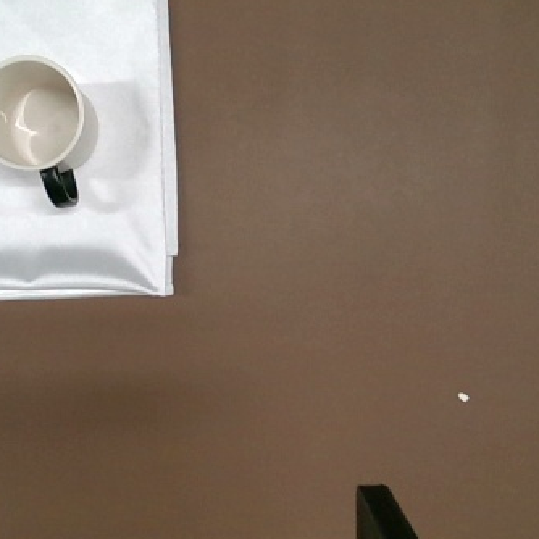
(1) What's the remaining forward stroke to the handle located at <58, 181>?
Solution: 42.0 centimeters
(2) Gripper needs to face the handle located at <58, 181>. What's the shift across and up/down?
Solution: Left: 12.8 centimeters / up: 9.2 centimeters
